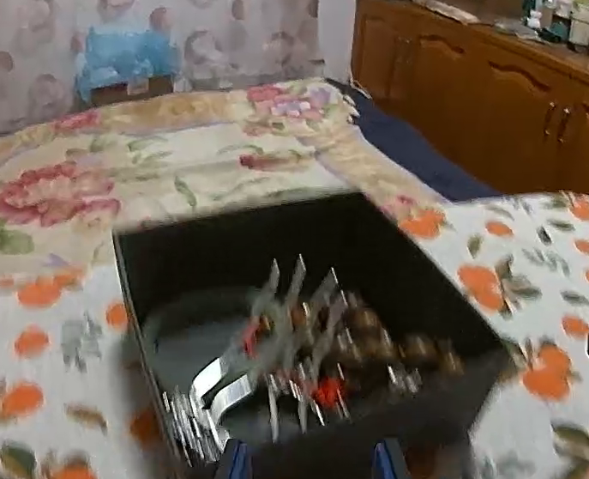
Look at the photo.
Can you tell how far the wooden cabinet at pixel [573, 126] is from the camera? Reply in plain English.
From the viewpoint of this photo, the wooden cabinet at pixel [573, 126] is 1.316 m away.
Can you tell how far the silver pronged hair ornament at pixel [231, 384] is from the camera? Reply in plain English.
From the viewpoint of this photo, the silver pronged hair ornament at pixel [231, 384] is 0.212 m away.
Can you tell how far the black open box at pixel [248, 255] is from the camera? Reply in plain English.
From the viewpoint of this photo, the black open box at pixel [248, 255] is 0.265 m away.
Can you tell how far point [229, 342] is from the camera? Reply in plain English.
From the viewpoint of this photo, point [229, 342] is 0.253 m away.
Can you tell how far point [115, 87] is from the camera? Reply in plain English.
From the viewpoint of this photo, point [115, 87] is 1.773 m away.
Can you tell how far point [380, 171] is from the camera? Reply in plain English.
From the viewpoint of this photo, point [380, 171] is 1.097 m away.
